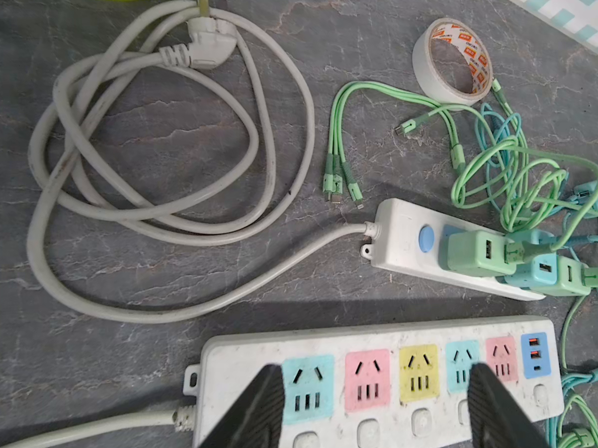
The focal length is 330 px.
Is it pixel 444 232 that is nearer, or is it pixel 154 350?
pixel 154 350

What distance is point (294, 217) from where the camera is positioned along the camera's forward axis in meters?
0.263

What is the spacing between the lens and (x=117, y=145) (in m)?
0.242

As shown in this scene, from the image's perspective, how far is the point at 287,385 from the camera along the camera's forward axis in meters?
0.215

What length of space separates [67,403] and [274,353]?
10.8 cm

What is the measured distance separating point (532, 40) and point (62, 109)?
50.4 cm

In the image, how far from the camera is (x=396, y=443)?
0.742 feet

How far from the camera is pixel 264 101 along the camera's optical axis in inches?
10.37

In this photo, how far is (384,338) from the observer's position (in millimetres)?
234

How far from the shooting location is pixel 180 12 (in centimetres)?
24.7

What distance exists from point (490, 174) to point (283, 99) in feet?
0.740

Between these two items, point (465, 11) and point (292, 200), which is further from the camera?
point (465, 11)

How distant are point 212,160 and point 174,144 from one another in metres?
0.026

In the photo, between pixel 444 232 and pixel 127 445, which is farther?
pixel 444 232

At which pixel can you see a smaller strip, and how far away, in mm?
(407, 236), 252 mm

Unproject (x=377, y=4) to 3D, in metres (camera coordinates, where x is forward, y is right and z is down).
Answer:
(0.317, 0.080, -0.211)

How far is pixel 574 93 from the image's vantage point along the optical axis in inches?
15.37

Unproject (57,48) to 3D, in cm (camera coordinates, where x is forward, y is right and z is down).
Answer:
(24.1, -14.8, -10.5)

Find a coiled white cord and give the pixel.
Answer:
(111, 171)
